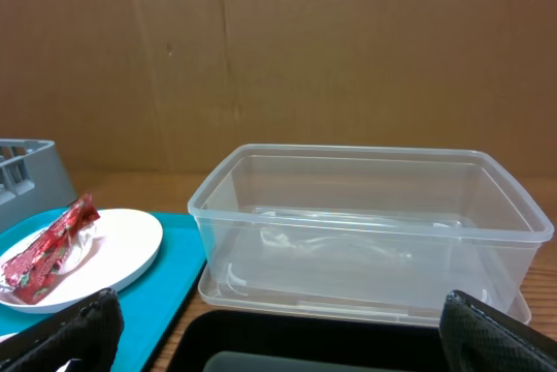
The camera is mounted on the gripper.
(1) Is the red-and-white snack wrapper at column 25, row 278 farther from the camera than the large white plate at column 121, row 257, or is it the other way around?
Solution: Farther: the large white plate
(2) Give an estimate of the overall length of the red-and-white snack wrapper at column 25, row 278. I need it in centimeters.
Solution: 12.6 centimeters.
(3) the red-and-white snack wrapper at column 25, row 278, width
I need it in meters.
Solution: Roughly 0.047 meters.
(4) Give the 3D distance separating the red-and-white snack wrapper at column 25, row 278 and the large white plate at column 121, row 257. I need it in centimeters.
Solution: Close to 9.7 centimeters.
